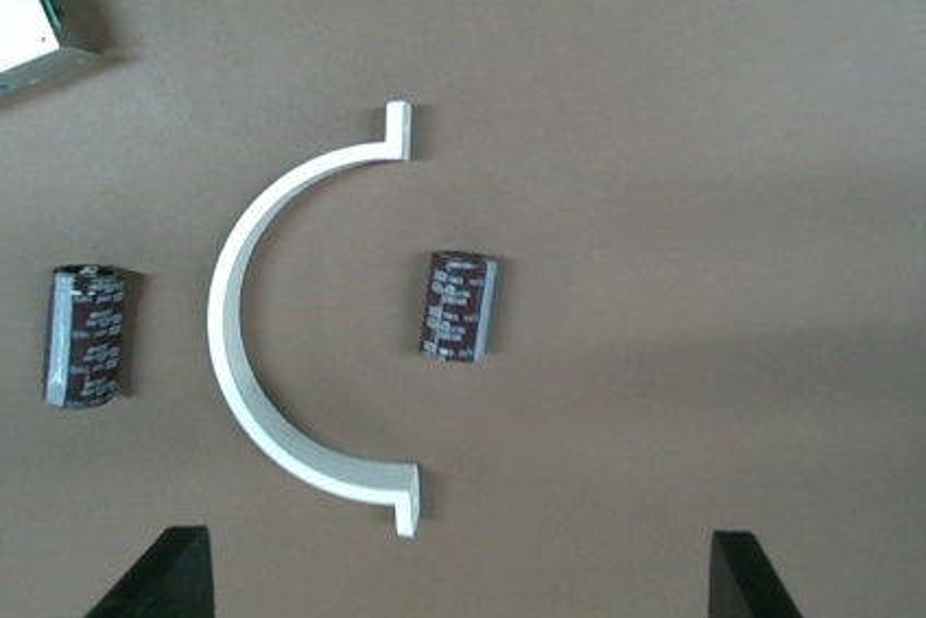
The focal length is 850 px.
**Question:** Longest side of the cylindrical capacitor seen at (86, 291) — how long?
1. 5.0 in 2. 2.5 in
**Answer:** 2. 2.5 in

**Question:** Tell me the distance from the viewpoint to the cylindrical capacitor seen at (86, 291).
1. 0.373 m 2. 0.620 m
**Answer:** 1. 0.373 m

